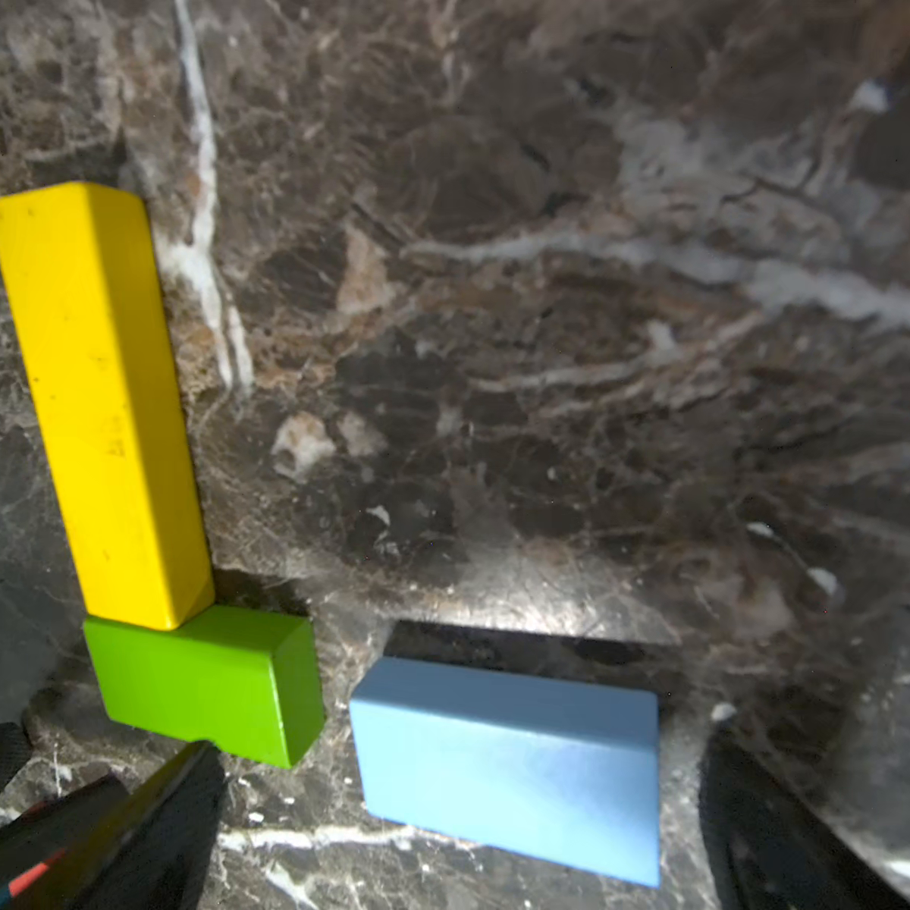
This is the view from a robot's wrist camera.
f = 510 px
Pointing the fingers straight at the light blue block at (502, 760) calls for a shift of 0.008 meters to the right and 0.001 meters down.
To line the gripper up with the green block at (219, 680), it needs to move 0.055 meters to the left.
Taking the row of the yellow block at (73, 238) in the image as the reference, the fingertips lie below it.
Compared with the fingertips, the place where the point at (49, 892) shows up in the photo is lower.
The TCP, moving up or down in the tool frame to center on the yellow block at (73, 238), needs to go 0.080 meters up.
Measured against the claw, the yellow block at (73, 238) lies left.
